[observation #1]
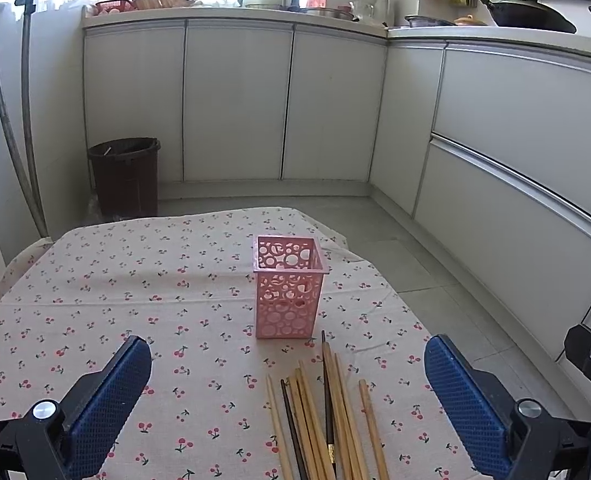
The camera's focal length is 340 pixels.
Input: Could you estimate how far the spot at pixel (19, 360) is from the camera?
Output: Approx. 0.280 metres.
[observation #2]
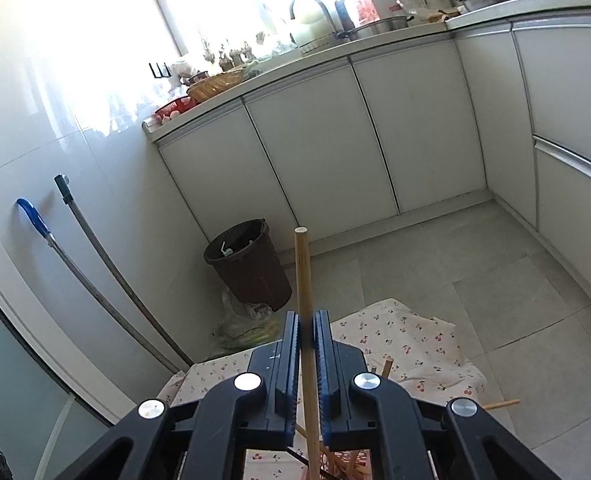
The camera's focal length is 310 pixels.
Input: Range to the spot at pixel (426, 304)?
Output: Approx. 0.865 metres.
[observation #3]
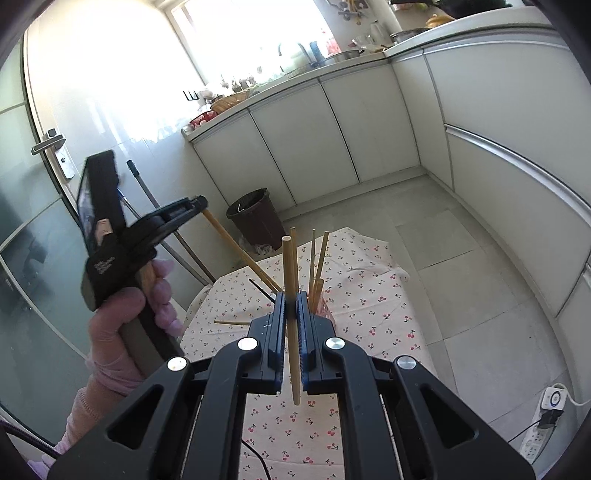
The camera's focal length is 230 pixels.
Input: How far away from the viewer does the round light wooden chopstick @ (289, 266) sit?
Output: Approx. 0.129 metres.
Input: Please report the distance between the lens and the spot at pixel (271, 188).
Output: Approx. 1.300 metres.
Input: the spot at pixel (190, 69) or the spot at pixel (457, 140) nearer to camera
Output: The spot at pixel (457, 140).
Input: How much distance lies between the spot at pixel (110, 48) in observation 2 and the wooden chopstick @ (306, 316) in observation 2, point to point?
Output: Approx. 1.335 metres.
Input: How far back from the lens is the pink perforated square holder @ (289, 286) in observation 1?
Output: Approx. 0.346 metres.
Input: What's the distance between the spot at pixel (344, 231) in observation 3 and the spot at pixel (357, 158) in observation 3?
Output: Approx. 0.696 metres.
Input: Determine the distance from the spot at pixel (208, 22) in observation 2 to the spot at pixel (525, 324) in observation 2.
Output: Approx. 1.966 metres.
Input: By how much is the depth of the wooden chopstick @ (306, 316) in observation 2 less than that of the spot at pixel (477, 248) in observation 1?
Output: 0.729 metres.
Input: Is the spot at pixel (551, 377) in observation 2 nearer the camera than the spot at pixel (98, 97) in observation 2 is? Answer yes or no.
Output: Yes.
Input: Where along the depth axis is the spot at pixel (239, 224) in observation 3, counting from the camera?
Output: Approx. 1.145 metres.
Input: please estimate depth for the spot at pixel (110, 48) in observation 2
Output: Approx. 0.896 metres.
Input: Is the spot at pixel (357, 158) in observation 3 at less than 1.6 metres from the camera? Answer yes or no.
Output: Yes.
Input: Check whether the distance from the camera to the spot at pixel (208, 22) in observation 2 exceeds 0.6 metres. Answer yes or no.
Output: Yes.
